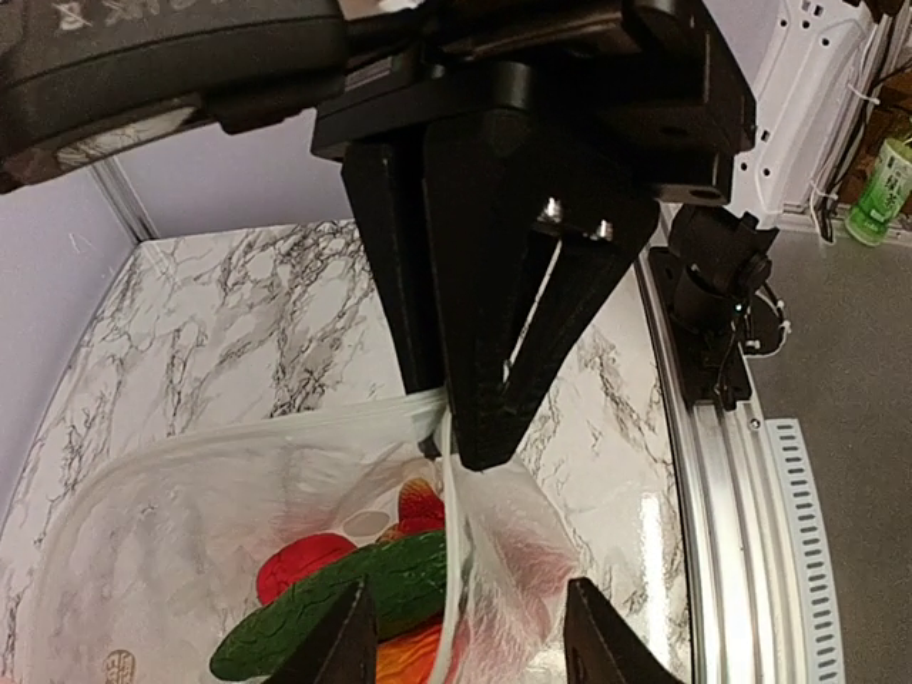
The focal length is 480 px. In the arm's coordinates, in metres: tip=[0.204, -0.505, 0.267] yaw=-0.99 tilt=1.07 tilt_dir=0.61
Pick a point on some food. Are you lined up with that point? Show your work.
Food: pixel (403, 570)
Where the gripper would land, going straight down: (497, 643)
Gap right in the image ≈ -0.028 m
Gap up in the image ≈ 0.019 m
Image right, in the arm's axes = (cos(yaw), sin(yaw)) = (cos(-0.99), sin(-0.99)) = (0.549, -0.836)
Image up, in the arm's axes = (-sin(yaw), cos(yaw)) = (0.836, 0.549)
Move = gap right × image right + gap up × image up = -0.028 × (0.549, -0.836) + 0.019 × (0.836, 0.549) = (0.001, 0.034) m
Target = tip + move = (0.204, -0.505) + (0.001, 0.034) = (0.205, -0.471) m
Length of the move = √(0.001² + 0.034²) = 0.034 m
Lined up (within 0.02 m)? 0.034 ≥ 0.02, so no
